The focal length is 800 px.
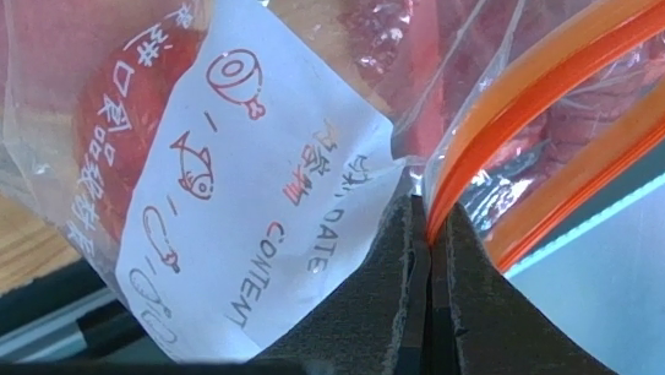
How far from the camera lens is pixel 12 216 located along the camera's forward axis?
331 millimetres

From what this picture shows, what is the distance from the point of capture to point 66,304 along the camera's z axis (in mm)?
375

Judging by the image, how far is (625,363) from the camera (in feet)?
2.38

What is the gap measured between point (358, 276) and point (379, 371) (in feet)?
0.10

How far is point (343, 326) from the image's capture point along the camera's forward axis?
0.09m

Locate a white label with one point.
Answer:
(256,204)

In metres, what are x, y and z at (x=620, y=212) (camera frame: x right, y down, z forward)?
(0.215, 0.019, 0.574)

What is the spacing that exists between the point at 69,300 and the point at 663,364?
618 millimetres

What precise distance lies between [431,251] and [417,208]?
0.059ft

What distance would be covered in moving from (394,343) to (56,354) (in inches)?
12.79

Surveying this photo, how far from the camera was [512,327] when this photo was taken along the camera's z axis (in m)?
0.09

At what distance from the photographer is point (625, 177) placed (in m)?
0.55

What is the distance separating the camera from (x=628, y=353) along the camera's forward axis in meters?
0.72

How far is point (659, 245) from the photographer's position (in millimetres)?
640

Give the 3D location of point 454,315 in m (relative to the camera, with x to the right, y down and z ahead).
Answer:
(0.014, 0.014, 0.091)
